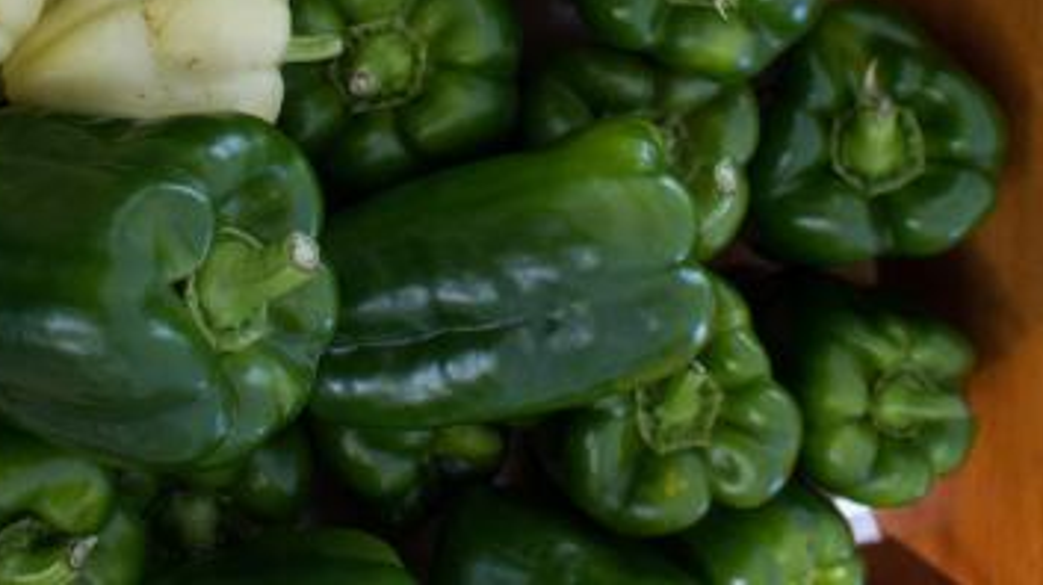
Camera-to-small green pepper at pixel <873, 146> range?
0.755 meters
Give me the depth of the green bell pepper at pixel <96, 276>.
0.590 meters
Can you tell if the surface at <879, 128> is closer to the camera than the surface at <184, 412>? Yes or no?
no
